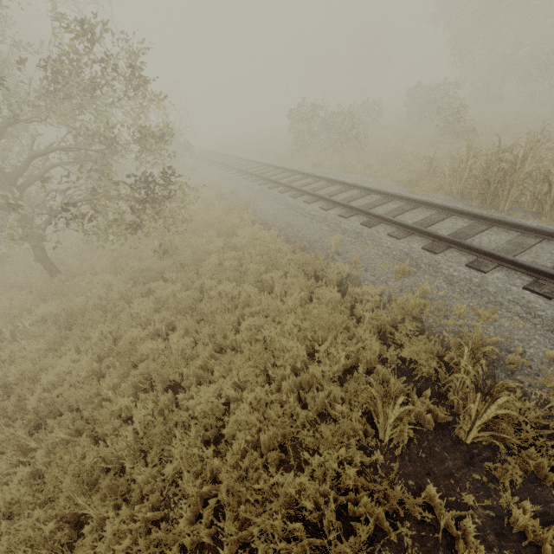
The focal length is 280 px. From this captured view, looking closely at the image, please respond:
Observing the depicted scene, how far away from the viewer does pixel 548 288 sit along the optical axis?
4738 mm

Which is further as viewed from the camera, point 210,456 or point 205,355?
point 205,355

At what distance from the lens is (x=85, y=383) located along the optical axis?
525 centimetres

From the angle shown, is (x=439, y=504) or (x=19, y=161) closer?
(x=439, y=504)

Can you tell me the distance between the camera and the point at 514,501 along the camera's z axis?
310 cm

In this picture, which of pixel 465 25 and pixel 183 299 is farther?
pixel 465 25

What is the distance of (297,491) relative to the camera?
10.6ft

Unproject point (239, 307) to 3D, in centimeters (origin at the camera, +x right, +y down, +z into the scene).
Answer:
(-86, 70, 632)

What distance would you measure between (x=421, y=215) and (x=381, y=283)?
3.31 m

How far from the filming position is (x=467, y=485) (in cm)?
334

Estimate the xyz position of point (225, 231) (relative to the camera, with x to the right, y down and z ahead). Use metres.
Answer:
(-1.89, -1.67, 10.16)

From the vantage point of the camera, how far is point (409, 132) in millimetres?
20000

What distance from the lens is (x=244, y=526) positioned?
10.5 feet

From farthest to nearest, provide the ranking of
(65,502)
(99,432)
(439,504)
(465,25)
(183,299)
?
(465,25) → (183,299) → (99,432) → (65,502) → (439,504)

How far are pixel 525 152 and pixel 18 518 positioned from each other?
12015mm

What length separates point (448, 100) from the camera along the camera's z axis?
19.7 m

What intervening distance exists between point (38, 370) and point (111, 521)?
413 cm

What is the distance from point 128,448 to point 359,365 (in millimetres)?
3873

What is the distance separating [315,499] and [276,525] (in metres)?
0.56

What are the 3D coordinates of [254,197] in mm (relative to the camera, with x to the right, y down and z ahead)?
(-1029, -3552, 12422)

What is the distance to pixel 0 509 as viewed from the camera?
355cm

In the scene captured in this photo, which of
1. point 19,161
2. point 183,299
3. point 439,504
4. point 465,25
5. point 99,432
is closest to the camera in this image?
point 439,504

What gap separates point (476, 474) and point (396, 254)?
176 inches
